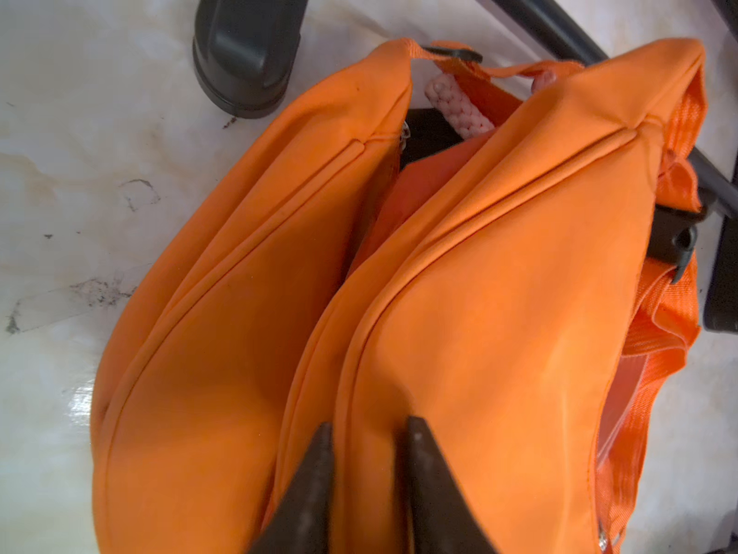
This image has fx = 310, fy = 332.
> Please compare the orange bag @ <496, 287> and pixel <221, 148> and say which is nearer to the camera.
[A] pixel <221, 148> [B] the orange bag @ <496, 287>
[B] the orange bag @ <496, 287>
